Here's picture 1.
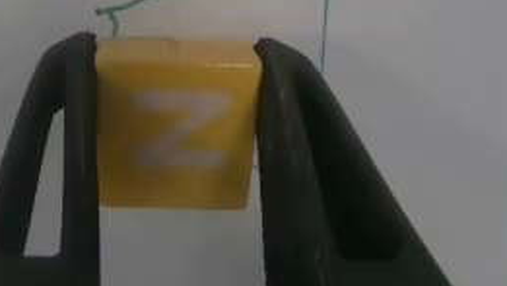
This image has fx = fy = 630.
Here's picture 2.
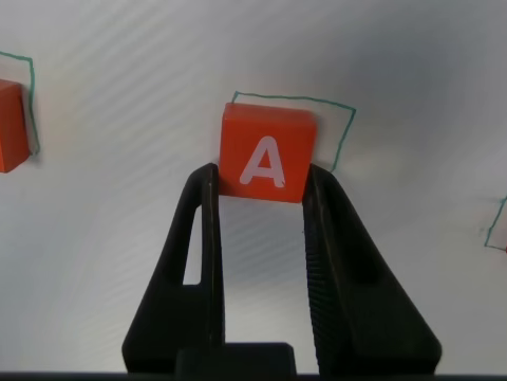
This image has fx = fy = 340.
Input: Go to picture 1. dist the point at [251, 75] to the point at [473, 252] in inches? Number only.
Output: 4.2
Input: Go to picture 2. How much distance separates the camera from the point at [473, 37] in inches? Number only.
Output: 4.3
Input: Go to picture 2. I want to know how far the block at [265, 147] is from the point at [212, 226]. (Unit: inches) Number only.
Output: 1.3
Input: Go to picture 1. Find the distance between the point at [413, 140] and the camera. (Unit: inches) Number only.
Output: 6.6
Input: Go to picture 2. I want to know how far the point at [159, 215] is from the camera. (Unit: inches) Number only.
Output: 5.5
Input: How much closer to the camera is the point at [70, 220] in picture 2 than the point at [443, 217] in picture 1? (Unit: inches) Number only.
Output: 1.7
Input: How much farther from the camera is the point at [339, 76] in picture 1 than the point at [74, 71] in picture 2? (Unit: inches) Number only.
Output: 1.7
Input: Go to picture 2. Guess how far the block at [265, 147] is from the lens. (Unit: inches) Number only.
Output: 4.4
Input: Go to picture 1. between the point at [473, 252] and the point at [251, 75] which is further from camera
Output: point at [473, 252]
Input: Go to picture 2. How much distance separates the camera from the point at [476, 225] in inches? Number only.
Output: 5.6
